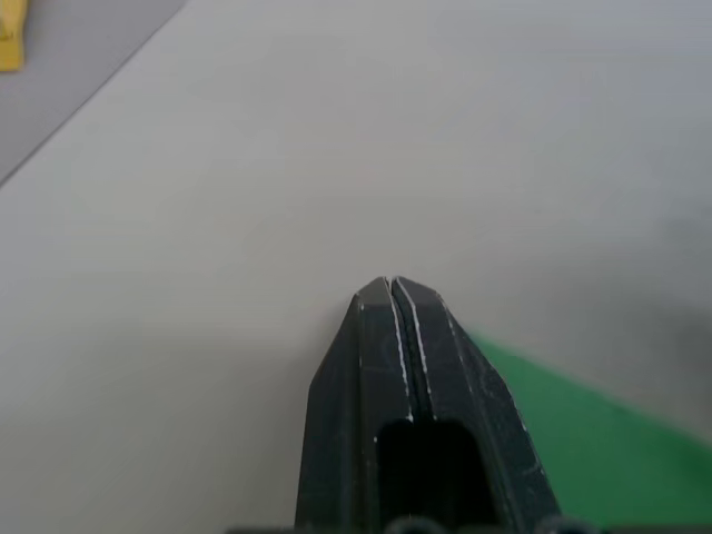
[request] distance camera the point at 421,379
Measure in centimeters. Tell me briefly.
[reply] Approximately 6.3 cm.
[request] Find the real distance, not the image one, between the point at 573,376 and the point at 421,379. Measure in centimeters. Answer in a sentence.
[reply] That's roughly 4.2 cm.
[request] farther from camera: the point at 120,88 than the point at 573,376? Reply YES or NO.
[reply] YES.
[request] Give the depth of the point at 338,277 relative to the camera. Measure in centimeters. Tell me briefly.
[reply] About 10.4 cm from the camera.
